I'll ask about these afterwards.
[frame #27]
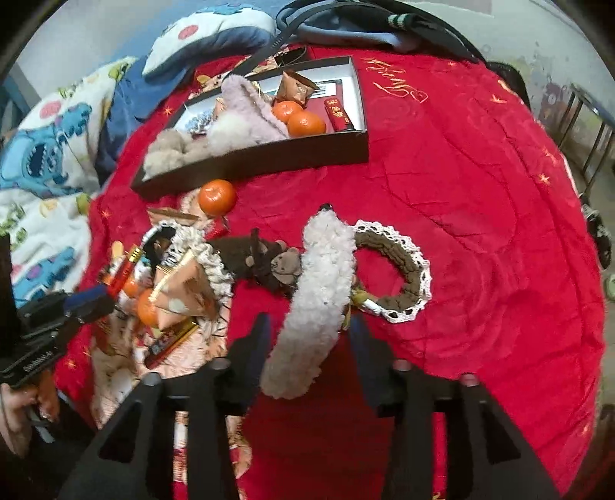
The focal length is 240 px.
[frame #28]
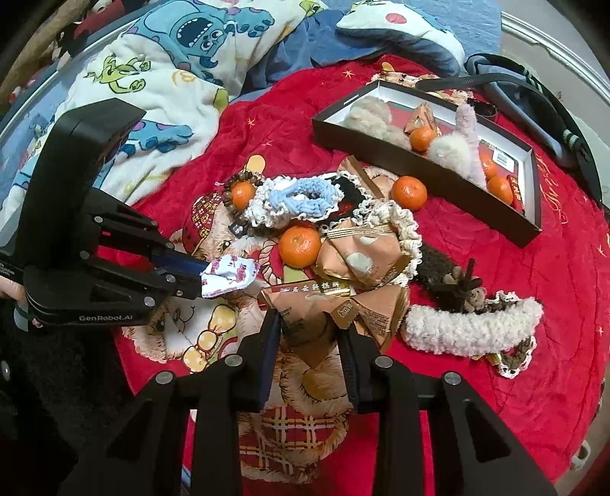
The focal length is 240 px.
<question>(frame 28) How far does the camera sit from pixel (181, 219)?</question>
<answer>Looking through the camera, pixel (181, 219) is about 10.2 in away.</answer>
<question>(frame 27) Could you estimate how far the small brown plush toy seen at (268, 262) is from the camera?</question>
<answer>From where the picture was taken, the small brown plush toy seen at (268, 262) is about 5.9 in away.</answer>
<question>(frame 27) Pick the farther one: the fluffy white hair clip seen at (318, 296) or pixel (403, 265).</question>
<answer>Out of the fluffy white hair clip seen at (318, 296) and pixel (403, 265), the one further from the camera is pixel (403, 265).</answer>
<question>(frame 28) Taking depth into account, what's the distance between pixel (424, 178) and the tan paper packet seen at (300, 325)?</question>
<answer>As the crow flies, pixel (424, 178) to the tan paper packet seen at (300, 325) is 8.0 in.</answer>
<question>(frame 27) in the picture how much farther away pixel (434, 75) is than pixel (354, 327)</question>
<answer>Behind pixel (354, 327), at a greater camera distance, sits pixel (434, 75), by 5.1 in.</answer>
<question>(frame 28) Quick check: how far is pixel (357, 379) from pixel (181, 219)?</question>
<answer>The real-world distance between pixel (357, 379) and pixel (181, 219) is approximately 10.5 in.</answer>
